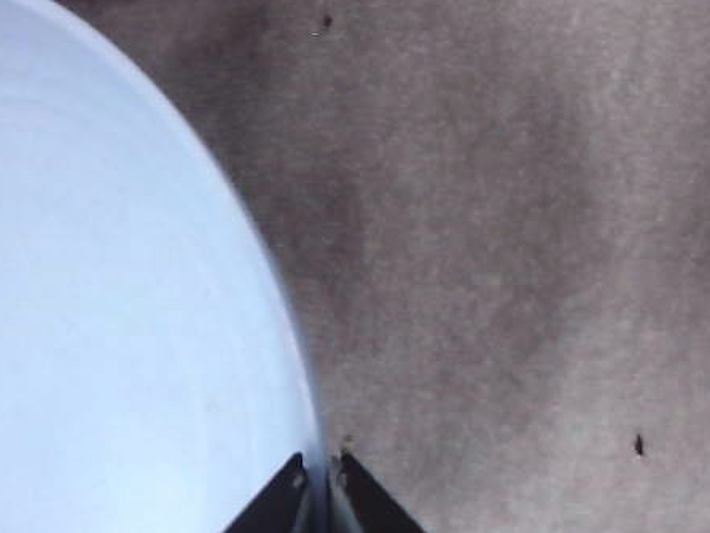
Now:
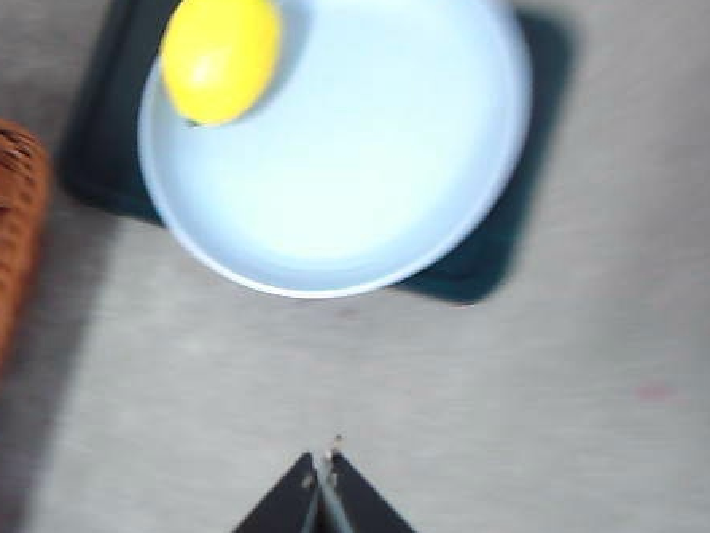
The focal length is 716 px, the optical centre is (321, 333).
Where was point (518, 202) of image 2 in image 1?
out of view
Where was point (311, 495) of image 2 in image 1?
on the gripper
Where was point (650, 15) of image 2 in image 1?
out of view
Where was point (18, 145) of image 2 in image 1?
out of view
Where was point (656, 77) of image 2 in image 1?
out of view
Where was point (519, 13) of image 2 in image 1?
out of view
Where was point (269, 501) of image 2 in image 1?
on the gripper
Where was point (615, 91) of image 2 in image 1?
out of view
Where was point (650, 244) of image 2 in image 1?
out of view
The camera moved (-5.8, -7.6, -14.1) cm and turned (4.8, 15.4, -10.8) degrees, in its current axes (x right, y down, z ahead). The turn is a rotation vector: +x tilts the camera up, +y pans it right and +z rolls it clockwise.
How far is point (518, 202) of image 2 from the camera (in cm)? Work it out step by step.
Same point in image 1: out of view, so can't triangulate
Estimated depth ≈ 37.6 cm
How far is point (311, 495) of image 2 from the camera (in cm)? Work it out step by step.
Same point in image 1: it moves with the camera, so can't triangulate
Estimated depth ≈ 11.0 cm
